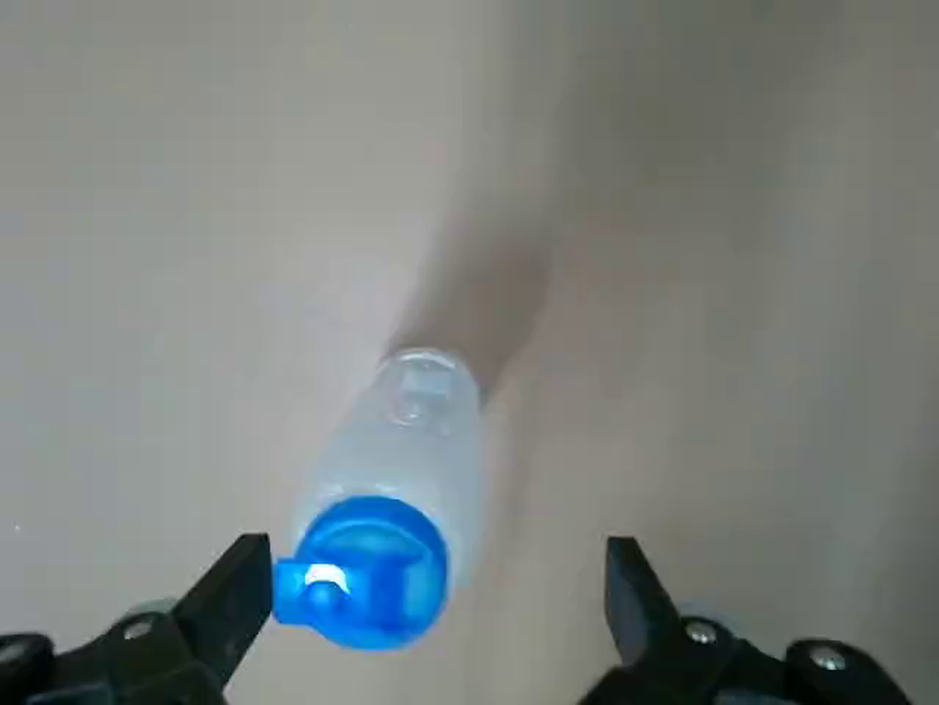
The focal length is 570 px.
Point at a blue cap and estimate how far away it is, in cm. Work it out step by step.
Location: (363, 580)
Opposite edges: (358, 648), (363, 497)
Span in the image = √((363 - 358)² + (648 - 497)²) = 151 px
True span ≈ 5.8 cm
Distance from the camera = focal length × true span / span in the image = 570 × 5.8 / 151 = 21.9 cm
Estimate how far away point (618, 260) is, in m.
0.432
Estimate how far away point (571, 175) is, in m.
0.417
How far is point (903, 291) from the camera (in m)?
0.438
